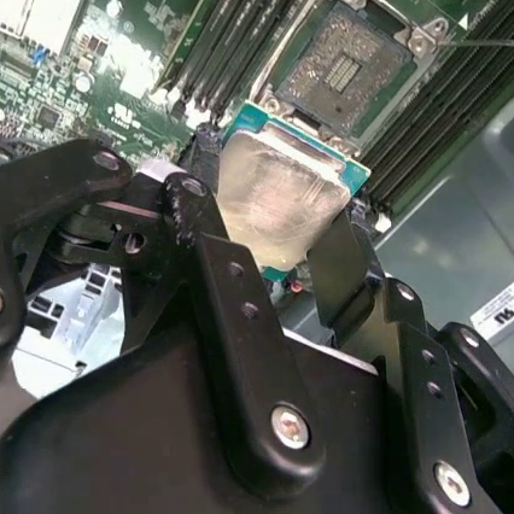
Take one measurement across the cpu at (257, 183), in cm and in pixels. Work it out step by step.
Real size ≈ 4.0 cm
Edges: (219, 159), (325, 228)
Size in pixels = √((325 − 219)² + (228 − 159)²) = 126 px
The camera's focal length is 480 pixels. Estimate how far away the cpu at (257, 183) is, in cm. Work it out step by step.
Depth = focal length × real size / size in pixels = 480 × 4.0 / 126 = 15.2 cm
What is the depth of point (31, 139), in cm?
29.1
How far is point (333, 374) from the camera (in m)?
0.085
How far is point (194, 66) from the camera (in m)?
0.261
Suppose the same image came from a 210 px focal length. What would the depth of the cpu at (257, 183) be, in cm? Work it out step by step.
Depth = focal length × real size / size in pixels = 210 × 4.0 / 126 = 6.7 cm
